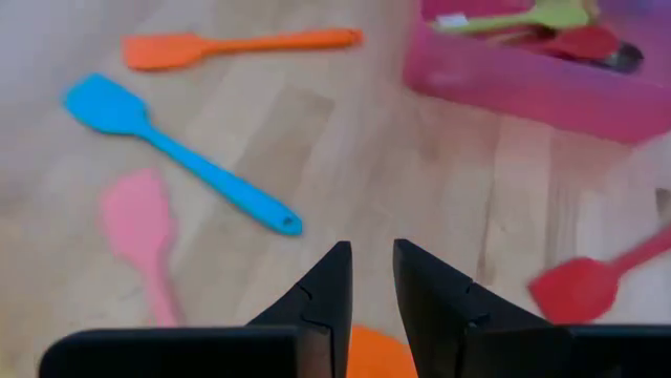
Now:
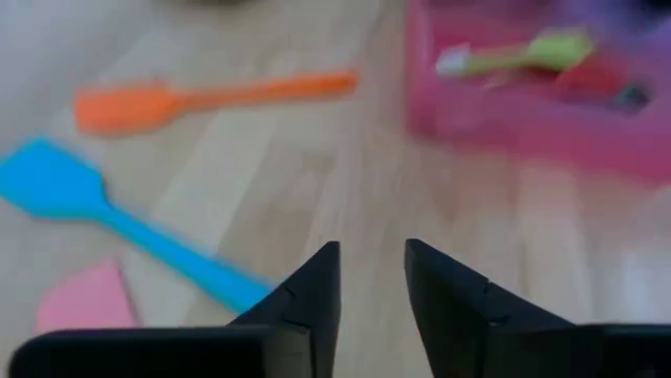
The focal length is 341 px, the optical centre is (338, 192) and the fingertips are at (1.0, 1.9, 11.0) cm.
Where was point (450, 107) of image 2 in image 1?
[445, 62]
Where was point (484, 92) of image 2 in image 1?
[481, 48]
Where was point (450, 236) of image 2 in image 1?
[428, 176]
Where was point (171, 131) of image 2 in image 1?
[199, 73]
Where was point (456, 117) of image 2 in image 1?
[448, 72]
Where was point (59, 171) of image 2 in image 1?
[111, 98]
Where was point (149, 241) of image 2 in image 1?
[181, 155]
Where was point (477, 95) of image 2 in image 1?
[473, 50]
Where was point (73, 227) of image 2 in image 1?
[123, 142]
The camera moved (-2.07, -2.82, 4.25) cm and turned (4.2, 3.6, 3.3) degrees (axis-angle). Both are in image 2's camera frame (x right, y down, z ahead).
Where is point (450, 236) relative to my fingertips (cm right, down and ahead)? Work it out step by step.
Match in image 1: (428, 176)
Lens distortion: small
With the camera's turn undone = (428, 176) rotated by (-4.2, -3.6, -3.3) degrees = (405, 197)
Parallax in x = 405 − 450 = -45 px
Pixels from centre = 405 − 338 = 67 px
Depth = (focal length × move right − pixels from centre × move ahead) ÷ parallax = (341 × (-2.07) − 67 × 4.25) ÷ (-45) = (-705.87 − 284.75) ÷ (-45) = -990.62 ÷ (-45) = 22.0 cm
Right of the camera = (x − centre x) × depth ÷ focal length = (450 − 338) × 22.0 ÷ 341 = 7.2 cm
Down from the camera = (y − centre y) × depth ÷ focal length = (236 − 192) × 22.0 ÷ 341 = 2.8 cm
Offset = (right, down, depth) − fingertips = (7.2, 2.8, 22.0) − (1.0, 1.9, 11.0) = (6.2, 0.9, 11.0) cm
Between the fingers? no
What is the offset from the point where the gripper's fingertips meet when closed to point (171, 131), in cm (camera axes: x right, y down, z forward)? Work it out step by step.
Match in image 1: (199, 73)
Lens distortion: small
With the camera's turn undone = (199, 73) rotated by (-4.2, -3.6, -3.3) degrees = (171, 106)
Parallax in y = 106 − 131 = -25 px
Pixels from centre = 106 − 192 = -86 px
Depth = (focal length × move down − pixels from centre × move ahead) ÷ parallax = (341 × (-2.82) − (-86) × 4.25) ÷ (-25) = (-961.62 − (-365.5)) ÷ (-25) = -596.12 ÷ (-25) = 23.8 cm
Right of the camera = (x − centre x) × depth ÷ focal length = (171 − 338) × 23.8 ÷ 341 = -11.7 cm
Down from the camera = (y − centre y) × depth ÷ focal length = (131 − 192) × 23.8 ÷ 341 = -4.3 cm
Offset = (right, down, depth) − fingertips = (-11.7, -4.3, 23.8) − (1.0, 1.9, 11.0) = (-12.7, -6.2, 12.8) cm
Between the fingers? no
